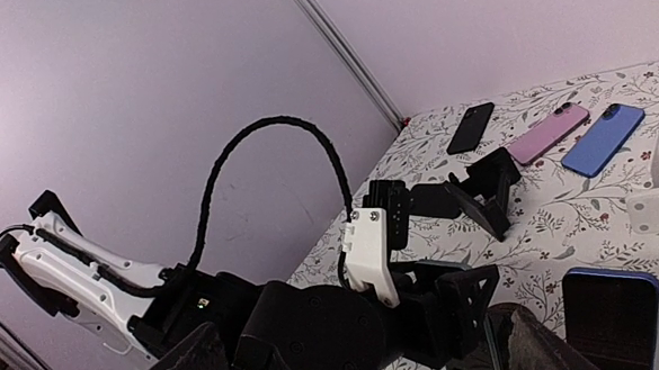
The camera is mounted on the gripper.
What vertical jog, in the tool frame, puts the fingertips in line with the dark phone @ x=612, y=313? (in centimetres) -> 9.8cm down
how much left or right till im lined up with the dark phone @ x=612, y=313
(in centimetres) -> 16.5cm right
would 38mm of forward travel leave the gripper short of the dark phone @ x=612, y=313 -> yep
